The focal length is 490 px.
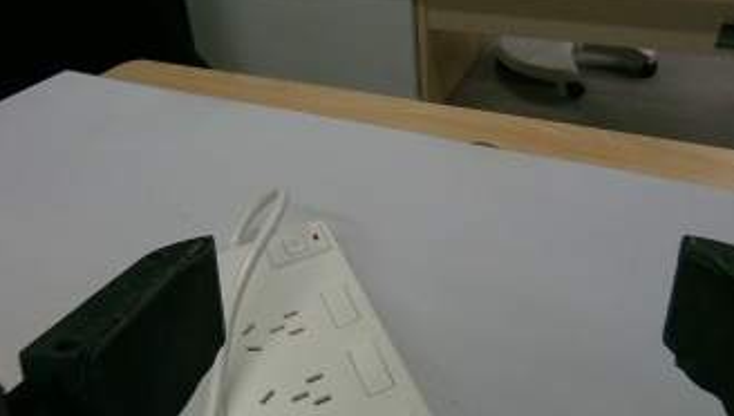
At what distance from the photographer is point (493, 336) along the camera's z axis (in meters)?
0.27

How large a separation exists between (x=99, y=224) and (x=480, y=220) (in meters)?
0.29

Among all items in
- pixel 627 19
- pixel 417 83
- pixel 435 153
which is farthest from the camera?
pixel 417 83

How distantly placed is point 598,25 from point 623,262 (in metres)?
1.21

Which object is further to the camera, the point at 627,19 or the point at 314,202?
the point at 627,19

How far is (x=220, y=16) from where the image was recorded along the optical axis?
1519 millimetres

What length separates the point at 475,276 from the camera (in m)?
0.30

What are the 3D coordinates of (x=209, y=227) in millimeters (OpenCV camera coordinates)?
(-118, 15, 374)

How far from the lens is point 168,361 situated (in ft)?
0.25

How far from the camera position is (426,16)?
4.649ft

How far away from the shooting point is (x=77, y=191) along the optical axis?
0.43 m

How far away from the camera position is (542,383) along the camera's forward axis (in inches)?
9.57

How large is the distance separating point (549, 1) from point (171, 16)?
100.6cm

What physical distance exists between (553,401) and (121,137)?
1.514ft

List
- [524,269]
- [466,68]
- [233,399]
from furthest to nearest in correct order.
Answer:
1. [466,68]
2. [524,269]
3. [233,399]

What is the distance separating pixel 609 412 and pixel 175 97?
20.58 inches

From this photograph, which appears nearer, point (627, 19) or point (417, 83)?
point (627, 19)

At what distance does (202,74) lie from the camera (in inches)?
26.05

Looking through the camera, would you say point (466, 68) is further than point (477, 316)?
Yes

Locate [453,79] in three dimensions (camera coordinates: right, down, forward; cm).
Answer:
(32.1, -47.6, 179.7)

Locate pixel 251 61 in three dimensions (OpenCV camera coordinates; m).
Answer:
(-0.364, -0.466, 1.589)

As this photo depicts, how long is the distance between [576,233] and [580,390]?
120 mm

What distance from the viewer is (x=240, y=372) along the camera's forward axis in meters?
0.24
